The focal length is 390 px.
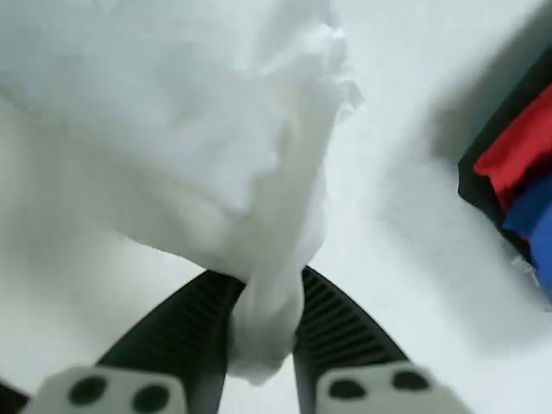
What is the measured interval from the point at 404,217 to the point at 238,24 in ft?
0.52

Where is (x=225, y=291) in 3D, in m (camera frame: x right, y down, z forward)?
(-0.017, 0.024, 0.113)

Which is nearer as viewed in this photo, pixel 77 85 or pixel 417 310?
pixel 77 85

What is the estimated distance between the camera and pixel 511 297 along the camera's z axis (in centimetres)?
27.6

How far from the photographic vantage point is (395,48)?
0.23m

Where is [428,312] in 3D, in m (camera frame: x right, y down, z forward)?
(0.102, 0.074, 0.275)

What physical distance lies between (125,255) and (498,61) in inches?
10.37

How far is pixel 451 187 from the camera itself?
255 millimetres

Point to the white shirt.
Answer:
[190,129]

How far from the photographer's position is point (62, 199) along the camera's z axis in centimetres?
24.4

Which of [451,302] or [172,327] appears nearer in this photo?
[172,327]

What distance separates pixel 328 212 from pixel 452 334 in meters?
0.13

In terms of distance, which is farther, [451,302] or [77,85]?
[451,302]

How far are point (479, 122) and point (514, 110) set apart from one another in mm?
28

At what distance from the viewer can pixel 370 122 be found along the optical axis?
0.24 m

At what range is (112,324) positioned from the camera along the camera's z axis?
0.26 metres

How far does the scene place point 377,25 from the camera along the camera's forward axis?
9.07 inches

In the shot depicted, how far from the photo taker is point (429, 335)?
0.28 metres
